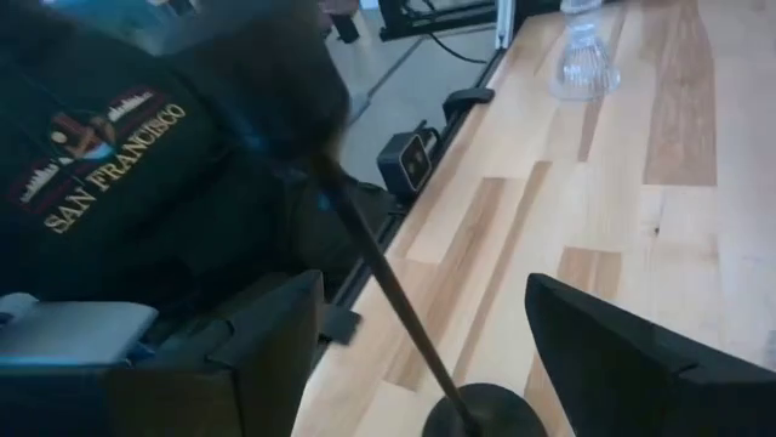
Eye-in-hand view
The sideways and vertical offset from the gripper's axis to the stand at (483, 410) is 41 millimeters right and 116 millimeters down.
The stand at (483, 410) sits 141 millimeters from the gripper's fingertips.
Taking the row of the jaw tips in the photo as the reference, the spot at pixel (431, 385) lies below it.
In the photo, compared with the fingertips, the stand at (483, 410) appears lower.
